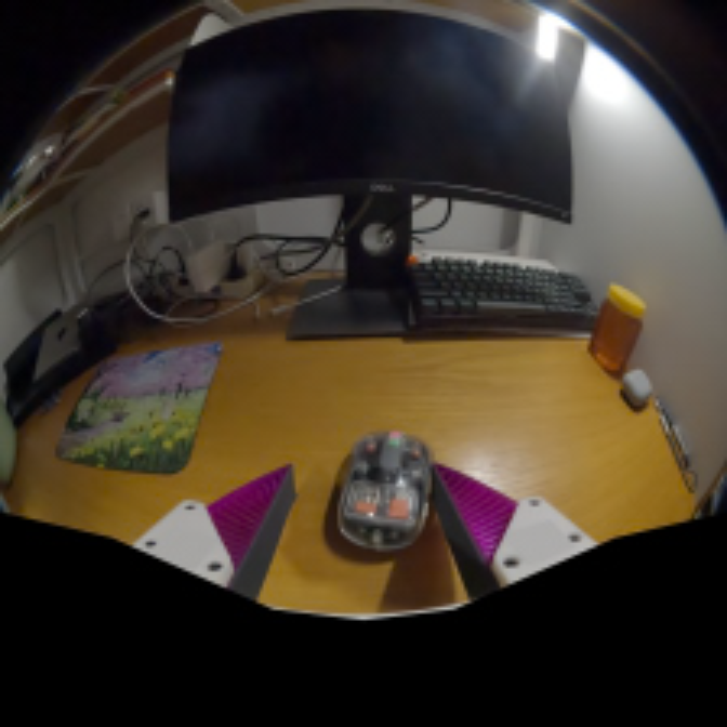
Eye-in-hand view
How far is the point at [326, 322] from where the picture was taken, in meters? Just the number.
0.380
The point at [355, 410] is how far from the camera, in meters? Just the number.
0.267
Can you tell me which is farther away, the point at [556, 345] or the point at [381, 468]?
point at [556, 345]
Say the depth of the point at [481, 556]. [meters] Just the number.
0.071
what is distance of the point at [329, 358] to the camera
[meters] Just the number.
0.334
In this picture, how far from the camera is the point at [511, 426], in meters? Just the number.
0.244
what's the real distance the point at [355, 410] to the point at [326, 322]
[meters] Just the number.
0.156
